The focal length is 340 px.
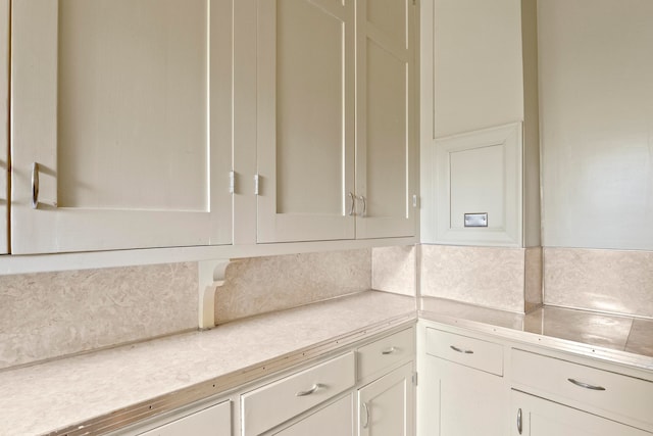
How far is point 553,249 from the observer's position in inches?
69.4

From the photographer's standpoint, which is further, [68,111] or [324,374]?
[324,374]

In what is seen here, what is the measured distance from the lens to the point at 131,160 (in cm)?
90

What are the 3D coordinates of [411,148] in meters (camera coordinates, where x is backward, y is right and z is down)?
(-1.89, 0.48, -0.39)

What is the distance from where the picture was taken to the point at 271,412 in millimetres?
1021

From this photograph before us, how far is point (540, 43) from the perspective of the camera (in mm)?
1830

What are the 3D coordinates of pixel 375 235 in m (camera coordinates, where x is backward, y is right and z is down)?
(-1.64, 0.24, 0.08)

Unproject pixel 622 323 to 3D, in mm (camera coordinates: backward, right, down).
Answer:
(-1464, 1284, 455)

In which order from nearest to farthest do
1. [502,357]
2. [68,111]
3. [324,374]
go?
[68,111] → [324,374] → [502,357]

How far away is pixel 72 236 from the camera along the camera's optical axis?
808 mm

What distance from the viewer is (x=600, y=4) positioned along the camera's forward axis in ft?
5.42

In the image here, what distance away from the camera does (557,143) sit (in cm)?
175

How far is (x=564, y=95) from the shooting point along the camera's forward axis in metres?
1.74

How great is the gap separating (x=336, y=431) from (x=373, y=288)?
100 cm

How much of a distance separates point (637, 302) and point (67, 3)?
7.63 ft

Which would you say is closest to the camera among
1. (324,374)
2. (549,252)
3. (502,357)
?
(324,374)

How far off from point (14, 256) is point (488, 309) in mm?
1801

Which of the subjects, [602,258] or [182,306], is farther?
[602,258]

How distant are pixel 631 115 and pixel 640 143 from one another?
14cm

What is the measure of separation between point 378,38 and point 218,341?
1.52 m

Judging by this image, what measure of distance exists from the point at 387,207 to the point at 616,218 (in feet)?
3.49

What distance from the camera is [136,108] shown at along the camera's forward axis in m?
0.91

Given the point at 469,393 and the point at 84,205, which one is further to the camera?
the point at 469,393
